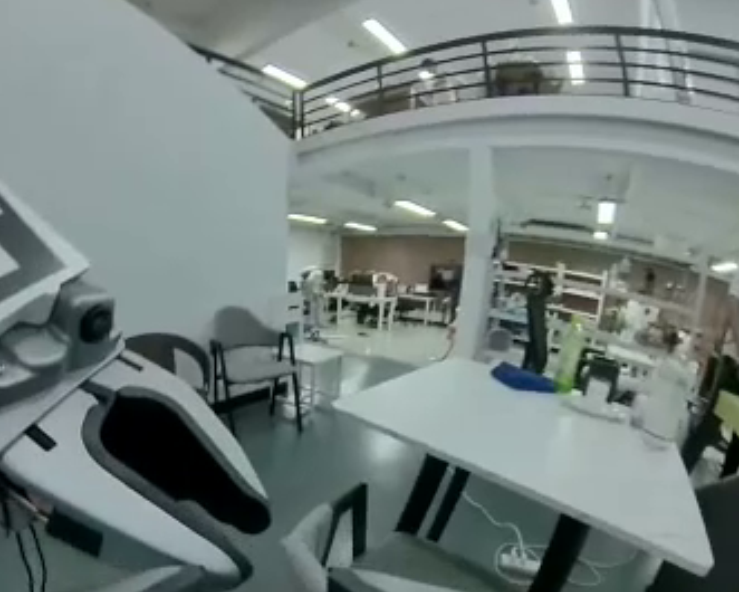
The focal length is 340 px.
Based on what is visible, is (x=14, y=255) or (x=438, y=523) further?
(x=438, y=523)

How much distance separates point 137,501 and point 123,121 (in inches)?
81.69

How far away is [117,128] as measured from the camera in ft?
4.73

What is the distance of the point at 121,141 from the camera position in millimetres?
1465

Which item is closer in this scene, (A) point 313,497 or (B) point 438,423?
(B) point 438,423

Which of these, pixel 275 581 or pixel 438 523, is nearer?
pixel 275 581

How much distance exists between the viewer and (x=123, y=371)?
132mm

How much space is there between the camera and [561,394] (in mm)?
958

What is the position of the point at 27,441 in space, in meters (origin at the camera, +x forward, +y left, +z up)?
(0.068, 0.113, -0.042)

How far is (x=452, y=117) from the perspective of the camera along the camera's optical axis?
363.9 cm

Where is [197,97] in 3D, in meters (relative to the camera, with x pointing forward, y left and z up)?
(1.921, 0.953, 1.314)

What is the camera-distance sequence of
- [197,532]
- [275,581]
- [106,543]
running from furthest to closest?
[275,581]
[197,532]
[106,543]

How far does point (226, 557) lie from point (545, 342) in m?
2.49

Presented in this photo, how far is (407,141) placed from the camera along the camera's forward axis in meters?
3.98

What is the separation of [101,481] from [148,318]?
183.4cm

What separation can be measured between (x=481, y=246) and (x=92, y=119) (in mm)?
3330

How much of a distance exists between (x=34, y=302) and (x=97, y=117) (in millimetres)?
1955

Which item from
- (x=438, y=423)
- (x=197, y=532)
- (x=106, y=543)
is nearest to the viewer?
(x=106, y=543)

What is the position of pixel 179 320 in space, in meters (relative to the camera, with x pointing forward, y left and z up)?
(1.747, 1.070, -0.094)

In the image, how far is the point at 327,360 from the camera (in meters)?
2.33

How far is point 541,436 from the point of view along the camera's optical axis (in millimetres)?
656

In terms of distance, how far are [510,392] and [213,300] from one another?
1.73 metres

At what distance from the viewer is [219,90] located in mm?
2094
